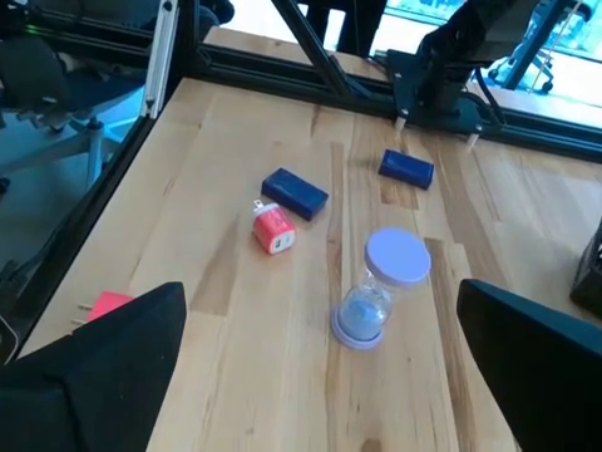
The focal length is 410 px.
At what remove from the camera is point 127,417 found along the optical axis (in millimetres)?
75

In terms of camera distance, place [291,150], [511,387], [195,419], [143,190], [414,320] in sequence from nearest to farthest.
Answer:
[511,387] < [195,419] < [414,320] < [143,190] < [291,150]

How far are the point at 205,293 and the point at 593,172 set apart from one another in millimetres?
575

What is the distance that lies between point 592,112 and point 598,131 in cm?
8.3

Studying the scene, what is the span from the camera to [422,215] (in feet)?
1.492

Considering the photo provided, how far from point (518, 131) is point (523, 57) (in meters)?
2.322

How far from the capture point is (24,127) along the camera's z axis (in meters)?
1.643

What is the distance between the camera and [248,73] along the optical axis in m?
0.567

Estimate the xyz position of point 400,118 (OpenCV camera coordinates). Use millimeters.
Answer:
(137, -147, 557)

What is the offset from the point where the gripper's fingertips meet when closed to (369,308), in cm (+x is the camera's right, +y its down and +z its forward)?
(4.3, 4.3, 19.4)

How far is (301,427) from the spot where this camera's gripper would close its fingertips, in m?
0.209

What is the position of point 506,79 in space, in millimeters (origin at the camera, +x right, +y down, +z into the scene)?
(1344, -959, 2663)

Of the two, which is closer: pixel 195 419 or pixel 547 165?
pixel 195 419

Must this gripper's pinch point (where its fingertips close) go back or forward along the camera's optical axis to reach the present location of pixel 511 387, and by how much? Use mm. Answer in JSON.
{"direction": "back", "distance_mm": 23}

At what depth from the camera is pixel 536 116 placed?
0.629 m

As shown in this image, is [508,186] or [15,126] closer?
[508,186]

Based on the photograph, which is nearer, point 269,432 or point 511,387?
point 511,387

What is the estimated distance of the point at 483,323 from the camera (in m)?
0.096

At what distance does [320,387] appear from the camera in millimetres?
302

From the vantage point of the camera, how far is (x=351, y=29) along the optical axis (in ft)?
2.756

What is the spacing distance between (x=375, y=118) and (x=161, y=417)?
46.1 cm

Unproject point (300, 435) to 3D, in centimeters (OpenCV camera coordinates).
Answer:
(0.0, 14.3, 27.6)

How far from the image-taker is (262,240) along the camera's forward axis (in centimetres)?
37.0

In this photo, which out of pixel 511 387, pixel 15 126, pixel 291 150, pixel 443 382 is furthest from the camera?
pixel 15 126

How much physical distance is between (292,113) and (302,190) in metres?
0.172

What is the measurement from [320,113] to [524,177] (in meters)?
0.287

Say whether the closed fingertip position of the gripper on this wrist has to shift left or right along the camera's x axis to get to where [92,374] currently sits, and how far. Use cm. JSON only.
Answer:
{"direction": "left", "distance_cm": 4.1}
